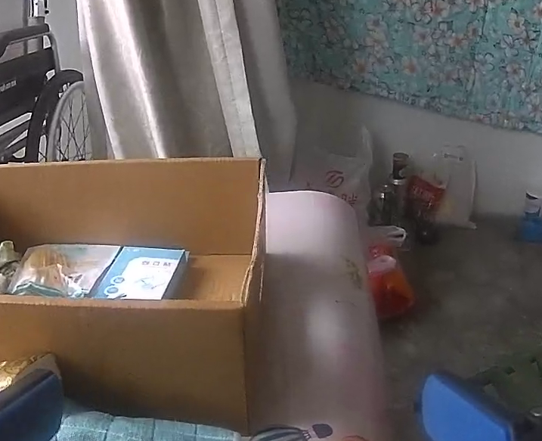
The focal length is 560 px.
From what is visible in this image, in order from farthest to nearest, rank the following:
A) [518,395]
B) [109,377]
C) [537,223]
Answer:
[537,223], [518,395], [109,377]

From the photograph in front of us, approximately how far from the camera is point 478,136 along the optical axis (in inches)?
69.40

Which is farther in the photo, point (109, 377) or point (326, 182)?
point (326, 182)

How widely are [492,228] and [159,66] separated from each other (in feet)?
4.148

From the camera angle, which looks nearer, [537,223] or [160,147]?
[160,147]

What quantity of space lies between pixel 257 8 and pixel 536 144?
116.5 centimetres

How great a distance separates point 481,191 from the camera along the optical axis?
6.046 ft

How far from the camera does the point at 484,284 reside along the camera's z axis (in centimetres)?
151.5

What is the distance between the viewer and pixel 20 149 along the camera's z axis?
4.247 feet

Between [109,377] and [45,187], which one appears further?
[45,187]

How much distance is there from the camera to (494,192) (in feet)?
6.034

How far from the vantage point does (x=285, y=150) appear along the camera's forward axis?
3.931 feet

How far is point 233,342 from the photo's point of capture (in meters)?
0.370

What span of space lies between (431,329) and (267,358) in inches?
37.26

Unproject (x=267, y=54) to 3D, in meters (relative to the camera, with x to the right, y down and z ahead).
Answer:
(-0.005, -0.331, 1.099)

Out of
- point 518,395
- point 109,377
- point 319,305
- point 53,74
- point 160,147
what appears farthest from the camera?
point 53,74

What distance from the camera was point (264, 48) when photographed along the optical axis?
3.582 feet

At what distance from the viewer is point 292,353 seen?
1.628 ft

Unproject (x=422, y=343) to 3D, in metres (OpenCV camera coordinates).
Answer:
(0.361, 0.287, 1.289)

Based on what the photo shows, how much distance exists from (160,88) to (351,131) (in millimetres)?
837

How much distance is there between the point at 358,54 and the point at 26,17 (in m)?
0.982

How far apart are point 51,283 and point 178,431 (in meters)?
0.287

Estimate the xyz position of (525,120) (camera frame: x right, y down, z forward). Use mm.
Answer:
(841, -334, 1716)
